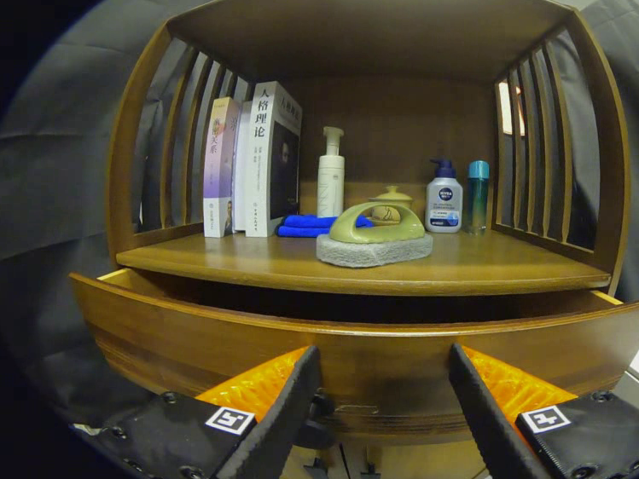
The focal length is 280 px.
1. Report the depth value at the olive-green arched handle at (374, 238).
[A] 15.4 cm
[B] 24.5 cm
B
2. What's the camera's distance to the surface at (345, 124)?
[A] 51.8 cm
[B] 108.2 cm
A
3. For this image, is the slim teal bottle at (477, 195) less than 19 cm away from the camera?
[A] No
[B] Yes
A
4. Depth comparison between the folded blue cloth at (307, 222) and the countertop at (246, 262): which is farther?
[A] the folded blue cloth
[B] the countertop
A
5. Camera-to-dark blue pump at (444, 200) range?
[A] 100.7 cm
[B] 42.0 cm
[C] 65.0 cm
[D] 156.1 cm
B
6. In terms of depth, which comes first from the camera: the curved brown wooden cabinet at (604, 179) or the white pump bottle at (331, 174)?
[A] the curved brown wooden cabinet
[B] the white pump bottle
A
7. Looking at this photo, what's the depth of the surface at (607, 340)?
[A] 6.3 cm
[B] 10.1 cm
B
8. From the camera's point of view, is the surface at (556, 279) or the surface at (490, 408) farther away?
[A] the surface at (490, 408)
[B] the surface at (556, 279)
B
